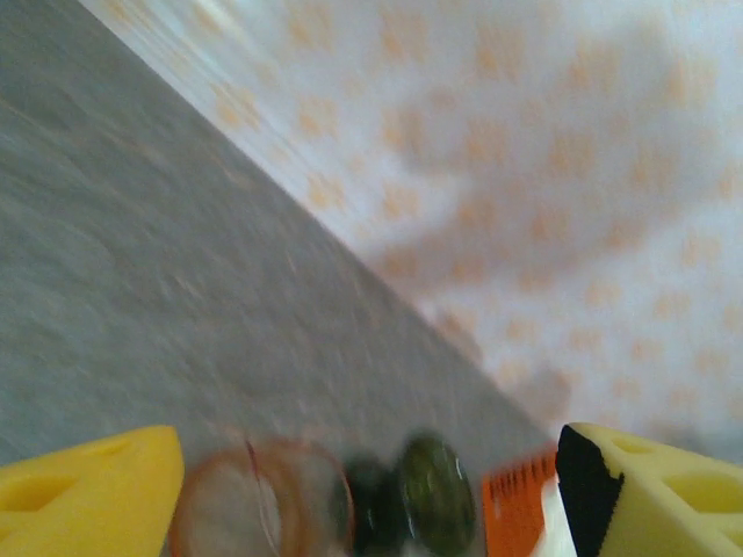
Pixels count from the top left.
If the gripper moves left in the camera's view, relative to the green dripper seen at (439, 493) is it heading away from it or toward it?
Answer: away from it
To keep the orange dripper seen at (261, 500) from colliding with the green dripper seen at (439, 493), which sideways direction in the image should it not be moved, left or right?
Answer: right
